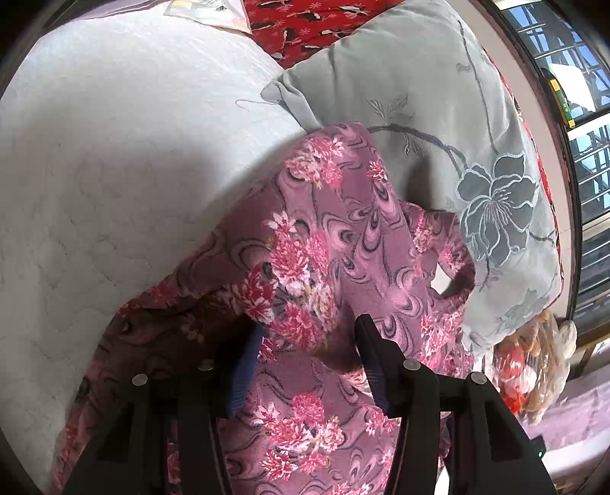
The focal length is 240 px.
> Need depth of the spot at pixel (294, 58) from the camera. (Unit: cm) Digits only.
29.1
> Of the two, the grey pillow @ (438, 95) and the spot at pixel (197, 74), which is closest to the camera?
spot at pixel (197, 74)
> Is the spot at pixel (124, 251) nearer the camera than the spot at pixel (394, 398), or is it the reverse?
spot at pixel (394, 398)
